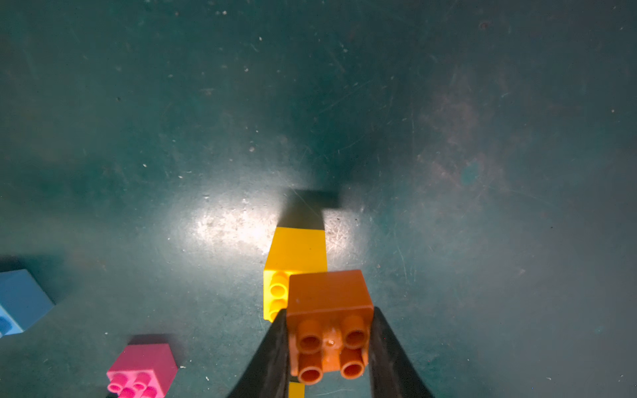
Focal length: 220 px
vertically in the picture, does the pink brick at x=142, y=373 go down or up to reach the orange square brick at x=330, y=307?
up

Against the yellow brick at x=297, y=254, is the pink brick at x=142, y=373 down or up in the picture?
down

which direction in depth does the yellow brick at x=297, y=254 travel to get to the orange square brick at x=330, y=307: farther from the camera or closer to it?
closer

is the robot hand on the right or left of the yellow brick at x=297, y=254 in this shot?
right

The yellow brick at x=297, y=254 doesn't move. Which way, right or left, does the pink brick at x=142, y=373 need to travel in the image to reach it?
right

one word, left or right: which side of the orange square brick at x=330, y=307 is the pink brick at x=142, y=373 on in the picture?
left

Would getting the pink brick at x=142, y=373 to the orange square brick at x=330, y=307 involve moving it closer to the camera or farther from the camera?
closer

